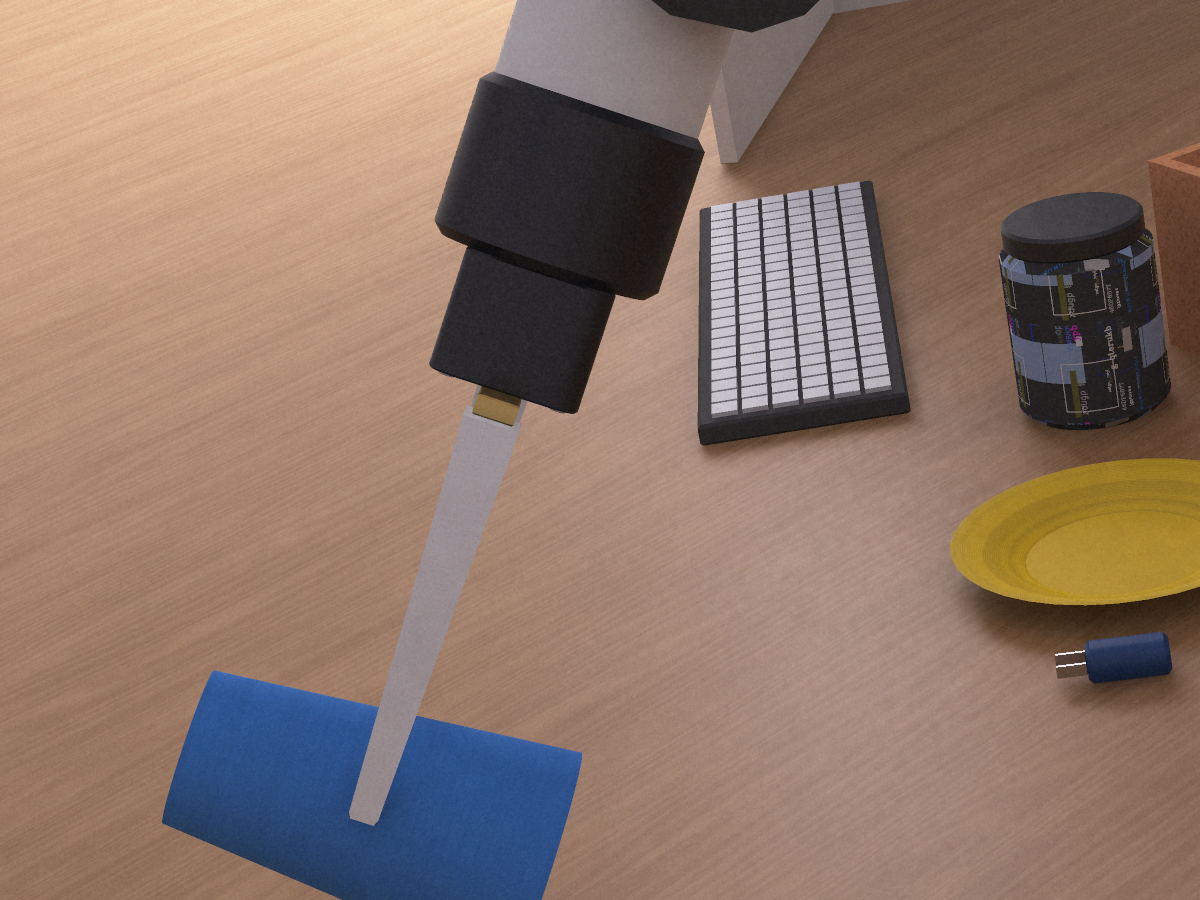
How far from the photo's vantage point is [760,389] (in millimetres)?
1861

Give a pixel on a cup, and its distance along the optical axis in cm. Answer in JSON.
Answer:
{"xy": [433, 818], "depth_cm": 86.3}

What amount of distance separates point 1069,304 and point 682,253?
51.9 centimetres

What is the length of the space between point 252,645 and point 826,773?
40.2 centimetres

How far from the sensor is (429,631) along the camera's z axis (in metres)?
0.84

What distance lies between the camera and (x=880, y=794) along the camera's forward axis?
140.2 centimetres

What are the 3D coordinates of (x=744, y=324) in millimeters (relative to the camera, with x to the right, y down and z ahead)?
(95, -83, 1977)

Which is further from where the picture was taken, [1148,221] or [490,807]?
[1148,221]

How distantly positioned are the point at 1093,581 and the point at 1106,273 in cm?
22.9

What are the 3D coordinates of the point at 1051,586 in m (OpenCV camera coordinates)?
(0.235, 0.071, 1.562)

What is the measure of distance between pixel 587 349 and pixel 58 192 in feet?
6.21

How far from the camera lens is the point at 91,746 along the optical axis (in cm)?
160.8

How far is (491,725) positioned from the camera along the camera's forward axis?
1.54 meters

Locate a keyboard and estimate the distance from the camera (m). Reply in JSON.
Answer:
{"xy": [795, 315], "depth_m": 1.981}

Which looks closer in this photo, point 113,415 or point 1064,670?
point 1064,670

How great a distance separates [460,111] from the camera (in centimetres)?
266.7

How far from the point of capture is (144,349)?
7.264 feet

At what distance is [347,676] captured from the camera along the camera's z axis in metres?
1.63

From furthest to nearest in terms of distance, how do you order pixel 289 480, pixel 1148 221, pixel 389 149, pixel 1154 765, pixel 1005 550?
pixel 389 149, pixel 1148 221, pixel 289 480, pixel 1005 550, pixel 1154 765
